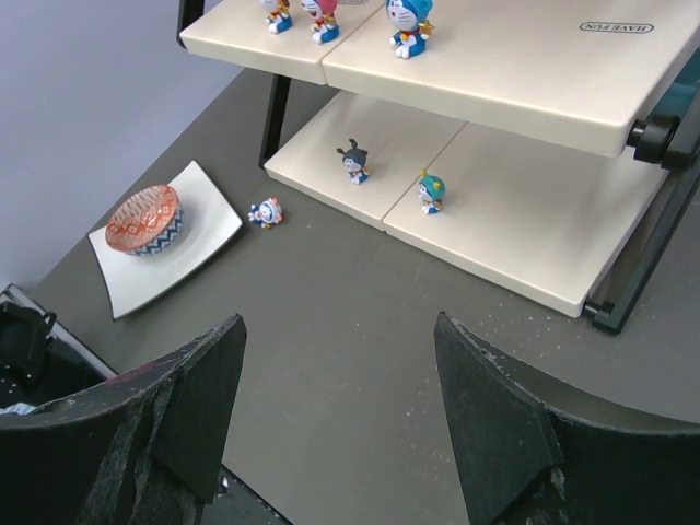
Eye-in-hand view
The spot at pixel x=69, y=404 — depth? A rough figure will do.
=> 8 cm
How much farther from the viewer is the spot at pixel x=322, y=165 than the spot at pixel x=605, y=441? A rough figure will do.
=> 54 cm
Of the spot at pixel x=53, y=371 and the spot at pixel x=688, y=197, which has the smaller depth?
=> the spot at pixel x=688, y=197
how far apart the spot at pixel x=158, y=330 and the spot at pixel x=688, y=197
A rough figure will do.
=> 58 cm
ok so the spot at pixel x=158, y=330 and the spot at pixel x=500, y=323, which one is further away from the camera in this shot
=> the spot at pixel x=158, y=330
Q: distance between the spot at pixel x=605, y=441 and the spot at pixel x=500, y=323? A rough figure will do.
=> 39 cm
